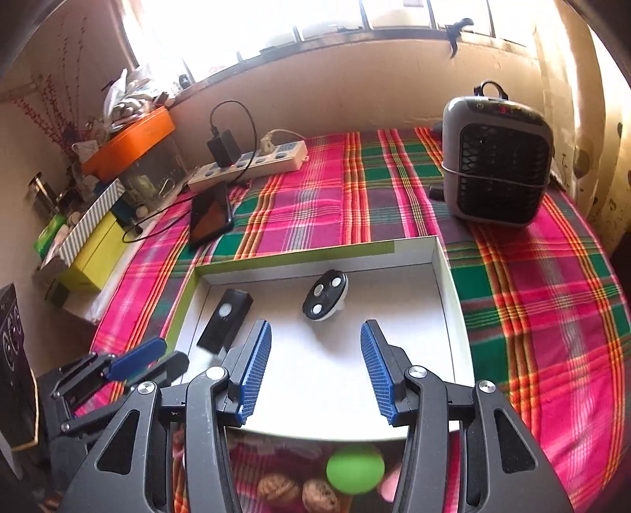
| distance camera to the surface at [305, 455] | 13.2 centimetres. |
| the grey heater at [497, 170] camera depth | 16.2 centimetres. |
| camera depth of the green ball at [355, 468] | 10.2 centimetres. |
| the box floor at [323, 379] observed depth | 17.0 centimetres. |
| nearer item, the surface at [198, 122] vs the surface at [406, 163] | The surface at [406, 163]. |
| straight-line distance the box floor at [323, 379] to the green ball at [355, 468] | 7.6 centimetres. |
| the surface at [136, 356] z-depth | 13.9 centimetres. |
